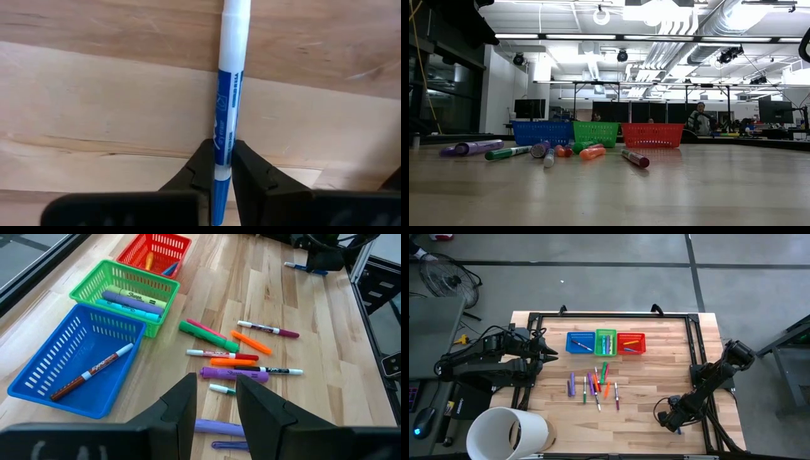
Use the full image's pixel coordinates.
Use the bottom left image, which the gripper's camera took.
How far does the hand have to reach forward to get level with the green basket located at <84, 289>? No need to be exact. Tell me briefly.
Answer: About 10 inches along the axis.
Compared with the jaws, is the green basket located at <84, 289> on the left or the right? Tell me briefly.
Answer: Left.
